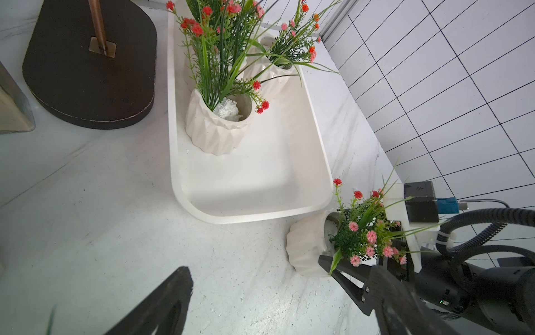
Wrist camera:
<question>Using the potted gypsophila seen at <287, 50> as the anchor, which vertical direction in the image is the flower pot seen at <216, 134>? Answer up or down.</question>
<answer>down</answer>
<question>Are the parallel jaws to the left of the potted gypsophila seen at <287, 50>? Reply YES or NO.</question>
<answer>YES</answer>
<question>The flower pot seen at <216, 134> right or left of gripper?</question>
<answer>left</answer>
